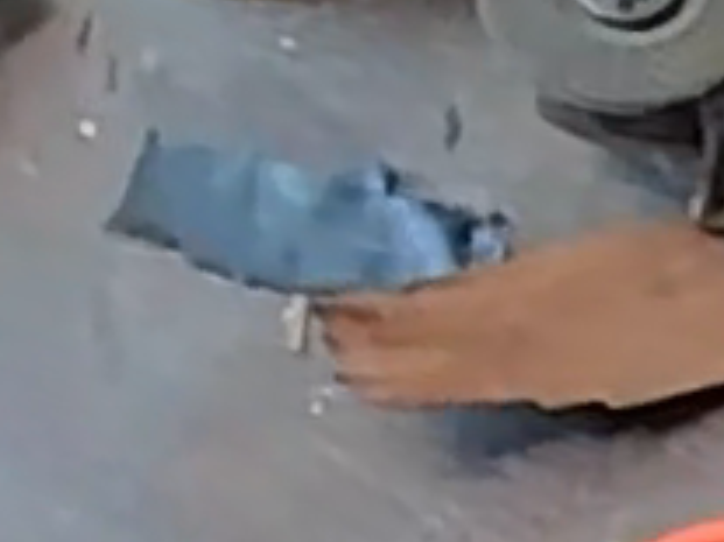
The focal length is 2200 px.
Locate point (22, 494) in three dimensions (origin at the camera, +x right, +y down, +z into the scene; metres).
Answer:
(-0.095, 0.063, 0.639)

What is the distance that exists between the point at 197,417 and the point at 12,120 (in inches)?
4.73

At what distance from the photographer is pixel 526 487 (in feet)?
2.050

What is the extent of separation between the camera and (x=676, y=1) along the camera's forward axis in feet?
1.965

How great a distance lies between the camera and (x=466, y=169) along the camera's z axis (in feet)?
2.207

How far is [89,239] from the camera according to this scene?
676 mm

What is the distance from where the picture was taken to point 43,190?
0.689 meters

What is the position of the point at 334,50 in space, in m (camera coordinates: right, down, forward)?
(-0.009, -0.070, 0.701)

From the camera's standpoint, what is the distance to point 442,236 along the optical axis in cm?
65.9

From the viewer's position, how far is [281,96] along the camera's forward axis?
2.278 feet

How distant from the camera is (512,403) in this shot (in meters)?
0.608

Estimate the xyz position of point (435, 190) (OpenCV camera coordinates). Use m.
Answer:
(0.022, -0.024, 0.673)

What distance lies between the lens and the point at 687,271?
2.093 feet
